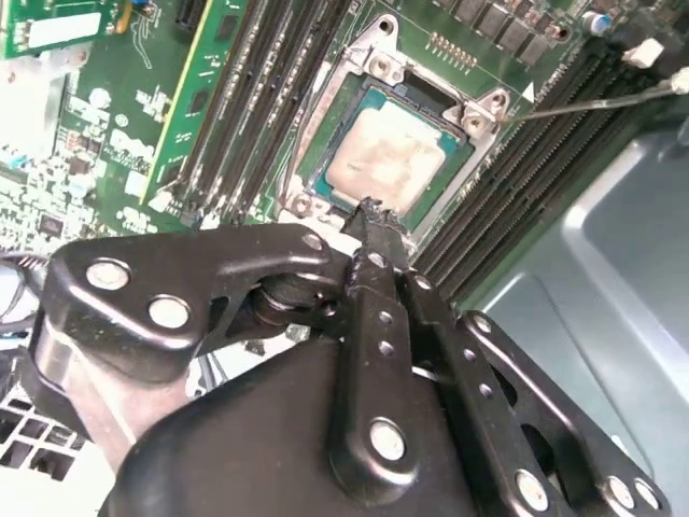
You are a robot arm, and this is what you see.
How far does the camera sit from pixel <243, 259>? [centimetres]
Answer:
9.2 centimetres
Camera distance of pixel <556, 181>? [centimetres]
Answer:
19.5 centimetres
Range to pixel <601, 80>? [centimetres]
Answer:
16.9 centimetres
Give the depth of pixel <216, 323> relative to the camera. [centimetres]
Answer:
9.5 centimetres
